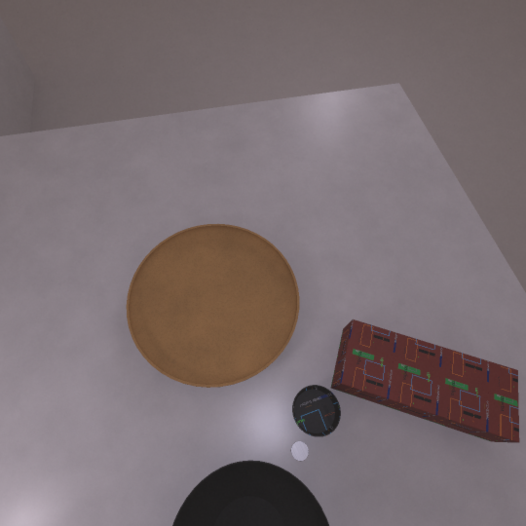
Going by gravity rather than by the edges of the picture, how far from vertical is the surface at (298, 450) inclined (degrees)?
90
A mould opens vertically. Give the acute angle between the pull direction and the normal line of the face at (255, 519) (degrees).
0
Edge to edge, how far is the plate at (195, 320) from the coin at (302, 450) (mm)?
100
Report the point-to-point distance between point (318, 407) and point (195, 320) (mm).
216
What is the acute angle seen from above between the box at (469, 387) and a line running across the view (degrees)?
17
